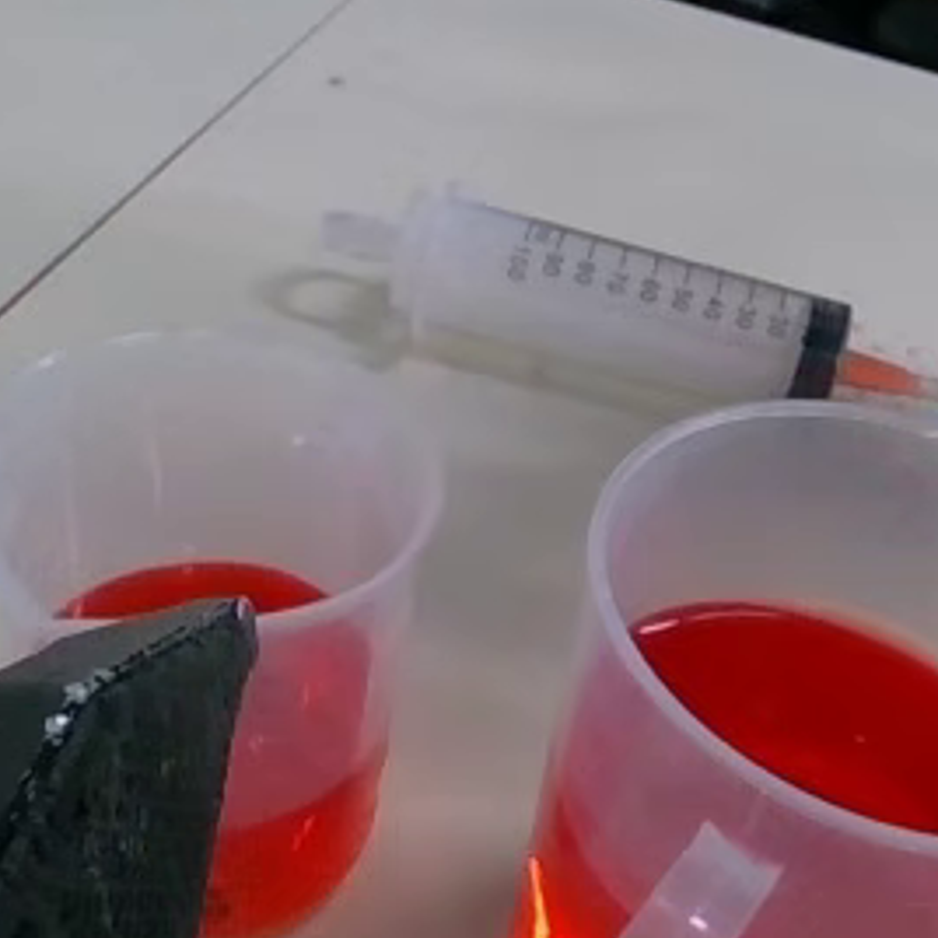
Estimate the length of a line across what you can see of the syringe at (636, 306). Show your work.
Real size ≈ 16.5 cm
Edges: (328, 246), (847, 347)
Size in pixels = √((847 - 328)² + (347 - 246)²) = 529 px
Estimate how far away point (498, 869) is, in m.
0.274
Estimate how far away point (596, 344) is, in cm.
39.7
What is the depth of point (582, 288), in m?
0.393
